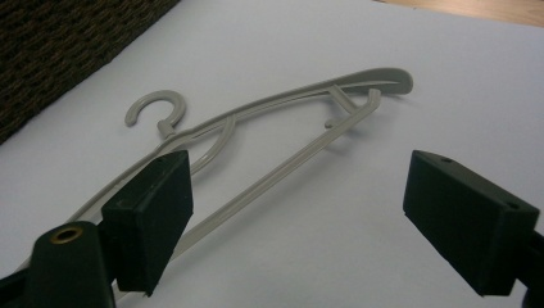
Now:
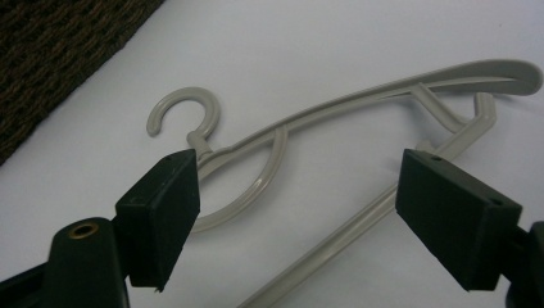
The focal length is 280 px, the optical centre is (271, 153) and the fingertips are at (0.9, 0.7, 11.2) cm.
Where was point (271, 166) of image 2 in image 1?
[217, 145]
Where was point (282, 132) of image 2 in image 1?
[232, 120]
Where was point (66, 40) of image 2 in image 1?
[63, 51]
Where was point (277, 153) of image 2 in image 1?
[225, 135]
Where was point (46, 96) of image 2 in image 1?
[40, 95]
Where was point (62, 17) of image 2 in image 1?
[62, 33]
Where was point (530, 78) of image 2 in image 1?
[406, 81]
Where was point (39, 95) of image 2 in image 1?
[34, 94]
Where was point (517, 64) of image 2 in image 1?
[396, 71]
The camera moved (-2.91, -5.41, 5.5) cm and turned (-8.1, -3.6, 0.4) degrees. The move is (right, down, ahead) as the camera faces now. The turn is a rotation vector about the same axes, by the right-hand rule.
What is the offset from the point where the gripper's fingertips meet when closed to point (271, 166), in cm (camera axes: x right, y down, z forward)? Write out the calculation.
Same point in image 1: (217, 145)
Lens distortion: small
Corrected for the turn = (217, 145) rotated by (8.1, 3.6, -0.4) degrees = (234, 106)
Disparity in y = 106 - 166 = -60 px
Pixels from centre = 106 - 153 = -47 px
Depth = (focal length × move down - pixels from centre × move ahead) / disparity = (280 × (-5.41) - (-47) × 5.5) / (-60) = (-1514.8 - (-258.5)) / (-60) = -1256.3 / (-60) = 20.9 cm
Right of the camera = (x - centre x) × depth / focal length = (271 - 271) × 20.9 / 280 = 0.0 cm
Down from the camera = (y - centre y) × depth / focal length = (166 - 153) × 20.9 / 280 = 1.0 cm
Offset = (right, down, depth) - fingertips = (0.0, 1.0, 20.9) - (0.9, 0.7, 11.2) = (-0.9, 0.3, 9.7) cm
Between the fingers? no
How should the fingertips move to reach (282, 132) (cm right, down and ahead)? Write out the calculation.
Same point in image 1: (232, 120)
Lens distortion: small
Corrected for the turn = (232, 120) rotated by (8.1, 3.6, -0.4) degrees = (249, 79)
Disparity in y = 79 - 132 = -53 px
Pixels from centre = 79 - 153 = -74 px
Depth = (focal length × move down - pixels from centre × move ahead) / disparity = (280 × (-5.41) - (-74) × 5.5) / (-53) = (-1514.8 - (-407)) / (-53) = -1107.8 / (-53) = 20.9 cm
Right of the camera = (x - centre x) × depth / focal length = (282 - 271) × 20.9 / 280 = 0.8 cm
Down from the camera = (y - centre y) × depth / focal length = (132 - 153) × 20.9 / 280 = -1.6 cm
Offset = (right, down, depth) - fingertips = (0.8, -1.6, 20.9) - (0.9, 0.7, 11.2) = (-0.1, -2.3, 9.7) cm
Between the fingers? no
